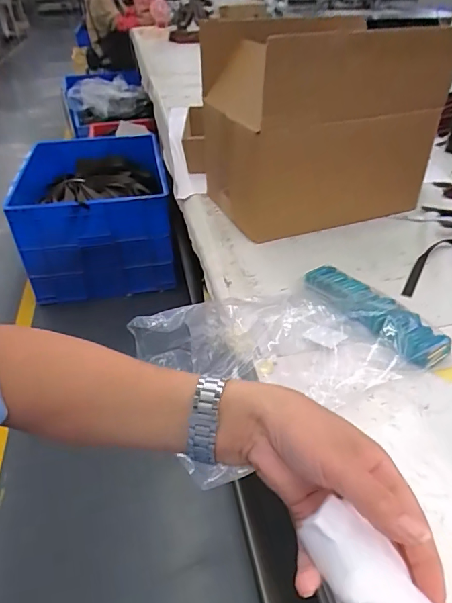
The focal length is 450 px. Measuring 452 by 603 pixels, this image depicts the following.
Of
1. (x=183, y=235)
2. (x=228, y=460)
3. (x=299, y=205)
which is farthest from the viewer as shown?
(x=183, y=235)

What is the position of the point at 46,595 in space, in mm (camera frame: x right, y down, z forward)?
(-455, 748, 1115)

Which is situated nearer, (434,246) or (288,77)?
(288,77)

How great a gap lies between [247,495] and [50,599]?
0.559m

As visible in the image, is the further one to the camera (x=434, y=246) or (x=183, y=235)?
(x=183, y=235)

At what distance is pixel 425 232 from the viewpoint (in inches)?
31.36

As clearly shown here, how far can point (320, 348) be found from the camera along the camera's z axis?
0.566m

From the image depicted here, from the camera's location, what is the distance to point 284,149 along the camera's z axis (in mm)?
760

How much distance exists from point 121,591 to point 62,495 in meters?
0.289

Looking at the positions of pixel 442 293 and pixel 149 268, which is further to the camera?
pixel 149 268

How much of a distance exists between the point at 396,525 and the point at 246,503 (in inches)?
40.55

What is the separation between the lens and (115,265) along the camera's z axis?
6.234 feet

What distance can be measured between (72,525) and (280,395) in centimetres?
109.9

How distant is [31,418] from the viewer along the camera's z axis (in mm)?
362

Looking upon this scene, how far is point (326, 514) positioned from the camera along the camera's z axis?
0.280 meters

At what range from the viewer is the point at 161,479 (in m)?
1.204

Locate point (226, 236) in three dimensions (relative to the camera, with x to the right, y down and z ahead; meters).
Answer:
(0.000, -0.121, 0.837)

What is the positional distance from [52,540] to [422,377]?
108.2cm

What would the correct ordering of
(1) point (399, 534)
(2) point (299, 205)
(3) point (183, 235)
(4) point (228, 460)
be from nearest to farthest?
(1) point (399, 534) → (4) point (228, 460) → (2) point (299, 205) → (3) point (183, 235)

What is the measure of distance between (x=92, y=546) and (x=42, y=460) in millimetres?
262

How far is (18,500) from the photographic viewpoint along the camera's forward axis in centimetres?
117.0

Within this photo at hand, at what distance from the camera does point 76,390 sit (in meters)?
0.351

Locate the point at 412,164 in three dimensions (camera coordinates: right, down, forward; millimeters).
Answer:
(359, -263, 863)
